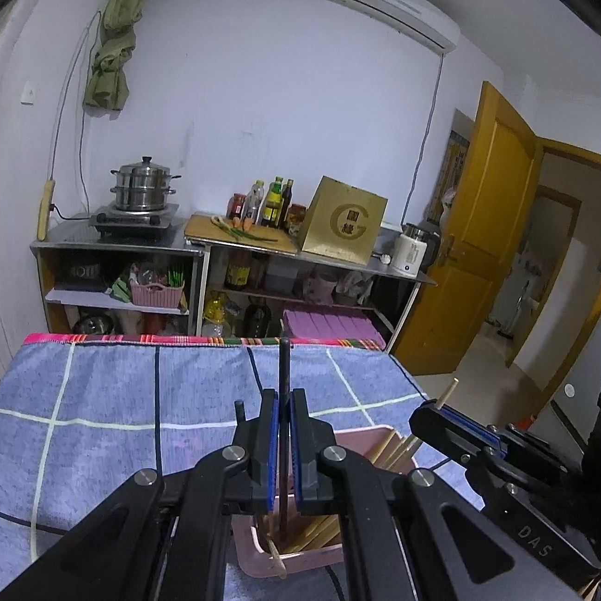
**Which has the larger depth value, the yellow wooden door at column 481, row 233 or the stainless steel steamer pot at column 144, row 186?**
The yellow wooden door.

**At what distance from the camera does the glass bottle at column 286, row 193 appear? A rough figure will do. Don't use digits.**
One hundred thirty-three centimetres.

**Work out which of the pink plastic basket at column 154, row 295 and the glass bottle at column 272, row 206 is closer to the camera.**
The pink plastic basket.

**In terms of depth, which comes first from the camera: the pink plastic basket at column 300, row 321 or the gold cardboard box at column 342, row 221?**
The gold cardboard box.

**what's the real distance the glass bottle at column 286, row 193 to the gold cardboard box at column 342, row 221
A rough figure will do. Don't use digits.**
Forty-four centimetres.

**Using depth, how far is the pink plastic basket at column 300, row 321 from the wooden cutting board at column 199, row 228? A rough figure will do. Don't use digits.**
Sixty-eight centimetres.

